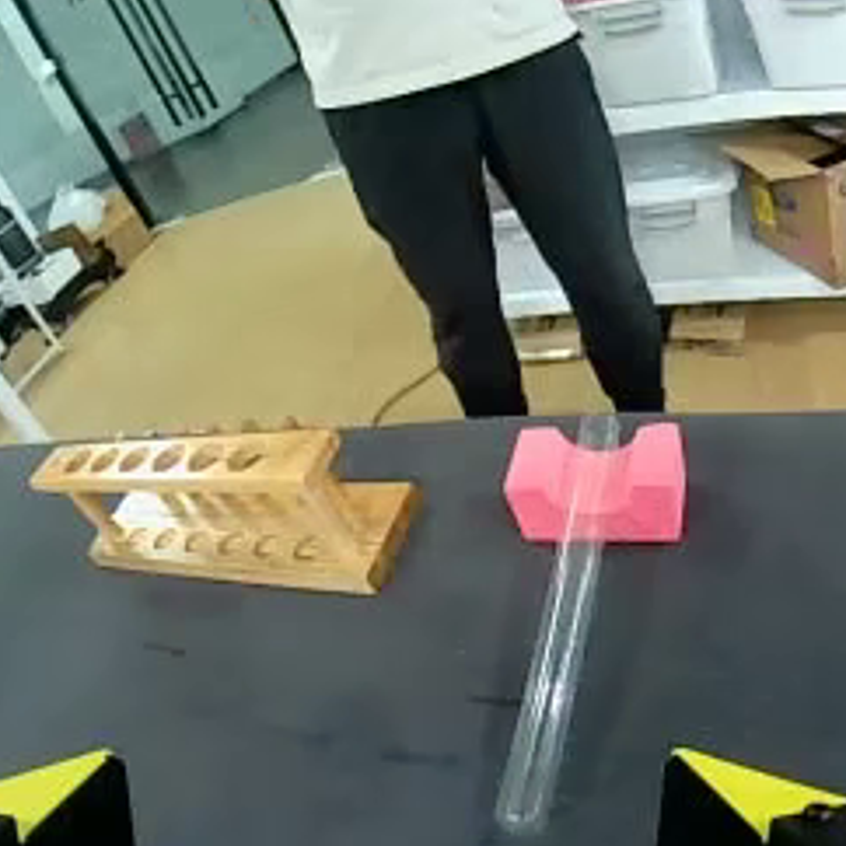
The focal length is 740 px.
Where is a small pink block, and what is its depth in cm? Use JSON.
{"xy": [631, 491], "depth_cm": 32.3}
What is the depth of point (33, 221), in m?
4.250
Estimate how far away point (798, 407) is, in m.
1.341
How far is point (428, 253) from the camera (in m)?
0.967
